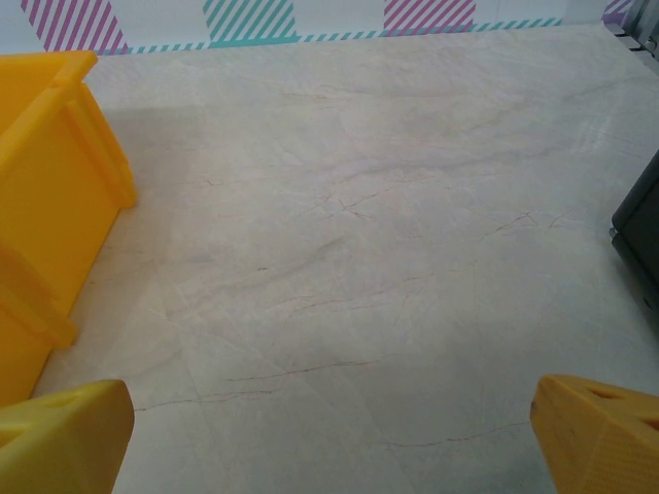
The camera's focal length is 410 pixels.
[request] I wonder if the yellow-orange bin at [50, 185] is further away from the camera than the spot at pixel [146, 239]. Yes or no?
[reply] no
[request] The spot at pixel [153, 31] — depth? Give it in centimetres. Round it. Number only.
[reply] 40
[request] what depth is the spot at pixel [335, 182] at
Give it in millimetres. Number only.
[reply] 244
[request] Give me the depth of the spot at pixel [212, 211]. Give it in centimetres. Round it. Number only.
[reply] 23
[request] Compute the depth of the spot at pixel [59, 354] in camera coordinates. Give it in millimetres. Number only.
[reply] 180
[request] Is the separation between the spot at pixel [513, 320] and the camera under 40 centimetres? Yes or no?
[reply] yes
